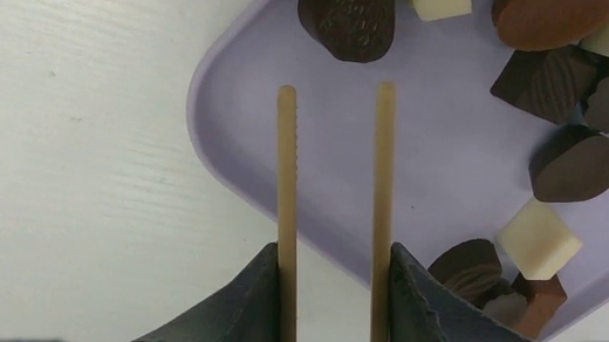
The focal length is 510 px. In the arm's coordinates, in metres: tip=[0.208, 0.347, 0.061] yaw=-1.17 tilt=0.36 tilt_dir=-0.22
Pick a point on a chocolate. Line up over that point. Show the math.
Chocolate: at (349, 0)
Where the gripper would land: (307, 167)
Error right in the picture ≈ 0.012 m
Error up in the picture ≈ 0.063 m
Picture right, in the arm's axes = (cos(yaw), sin(yaw)) = (cos(-1.17), sin(-1.17)) = (0.390, -0.921)
Picture up, in the arm's axes = (-sin(yaw), cos(yaw)) = (0.921, 0.390)
Move = error right × picture right + error up × picture up = 0.012 × (0.390, -0.921) + 0.063 × (0.921, 0.390) = (0.063, 0.014) m
Target = tip + move = (0.208, 0.347) + (0.063, 0.014) = (0.271, 0.361) m
Length of the move = √(0.063² + 0.014²) = 0.065 m
Lined up to begin with (within 0.02 m)? 0.065 ≥ 0.02, so no
